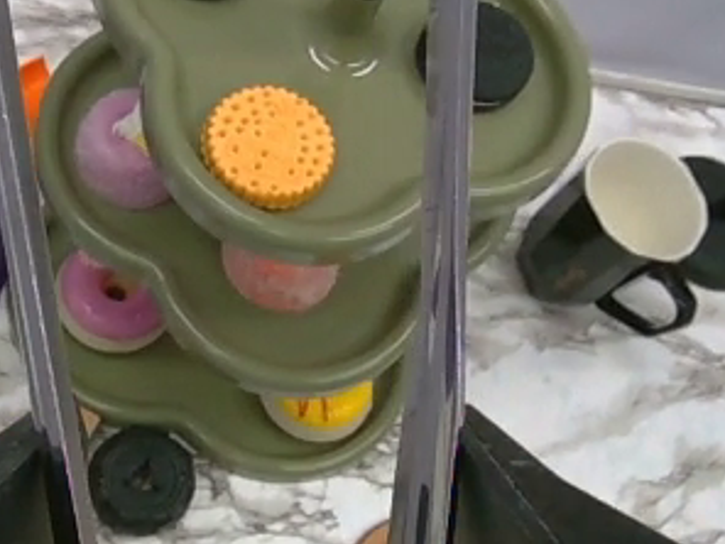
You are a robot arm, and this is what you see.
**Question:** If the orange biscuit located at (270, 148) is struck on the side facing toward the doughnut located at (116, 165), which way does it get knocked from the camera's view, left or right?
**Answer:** right

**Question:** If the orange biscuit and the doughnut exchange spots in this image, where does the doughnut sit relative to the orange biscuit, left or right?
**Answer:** right

